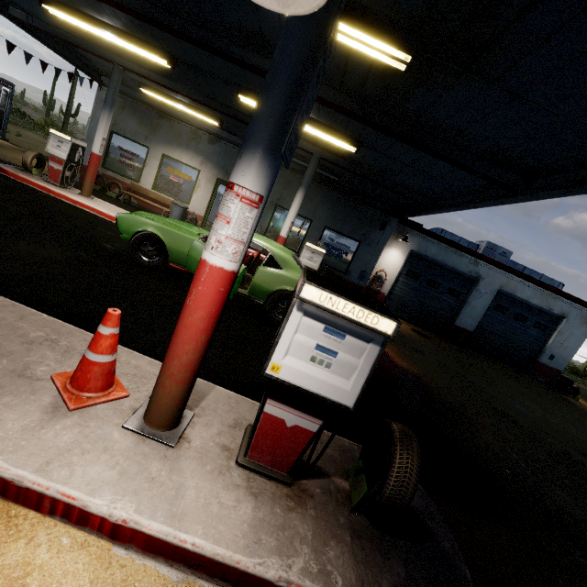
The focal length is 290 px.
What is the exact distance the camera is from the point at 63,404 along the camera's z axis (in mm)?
2111

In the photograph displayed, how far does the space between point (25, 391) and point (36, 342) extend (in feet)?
2.13

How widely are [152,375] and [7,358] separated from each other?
1.06 m

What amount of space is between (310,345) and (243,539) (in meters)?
1.22

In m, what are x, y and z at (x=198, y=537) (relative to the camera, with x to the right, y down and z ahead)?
(-0.54, 1.40, 1.68)

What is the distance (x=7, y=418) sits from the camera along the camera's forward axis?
6.09 ft

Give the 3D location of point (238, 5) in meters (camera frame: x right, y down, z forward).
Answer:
(-0.72, -3.78, 3.86)

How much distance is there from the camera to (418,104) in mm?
4262

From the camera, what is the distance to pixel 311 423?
2119 mm

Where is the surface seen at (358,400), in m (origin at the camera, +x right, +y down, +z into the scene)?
(0.44, 0.72, 1.97)

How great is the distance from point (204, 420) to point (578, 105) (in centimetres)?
486

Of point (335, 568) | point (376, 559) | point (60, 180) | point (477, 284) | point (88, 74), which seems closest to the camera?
point (335, 568)

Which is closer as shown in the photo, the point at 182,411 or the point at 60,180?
the point at 182,411

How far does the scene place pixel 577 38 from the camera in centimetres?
240

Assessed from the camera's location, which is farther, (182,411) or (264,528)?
(182,411)

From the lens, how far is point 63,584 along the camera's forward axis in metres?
1.42

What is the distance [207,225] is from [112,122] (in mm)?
5604

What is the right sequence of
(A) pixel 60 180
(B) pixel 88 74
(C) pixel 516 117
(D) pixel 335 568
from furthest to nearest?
(B) pixel 88 74, (A) pixel 60 180, (C) pixel 516 117, (D) pixel 335 568

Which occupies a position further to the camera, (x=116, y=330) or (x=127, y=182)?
(x=127, y=182)

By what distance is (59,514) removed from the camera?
1.63 m

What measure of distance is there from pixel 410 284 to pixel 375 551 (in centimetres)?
1328

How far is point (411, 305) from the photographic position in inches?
564

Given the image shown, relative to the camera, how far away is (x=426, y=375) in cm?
722
